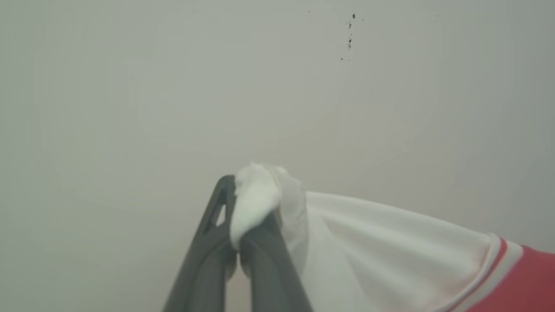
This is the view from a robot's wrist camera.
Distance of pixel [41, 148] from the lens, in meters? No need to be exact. Pixel [41, 148] is at a depth of 0.35 meters.
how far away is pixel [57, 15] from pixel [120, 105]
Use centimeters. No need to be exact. Pixel [120, 105] and pixel [57, 15] sit about 13 centimeters from each other.
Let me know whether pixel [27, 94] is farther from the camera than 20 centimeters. yes
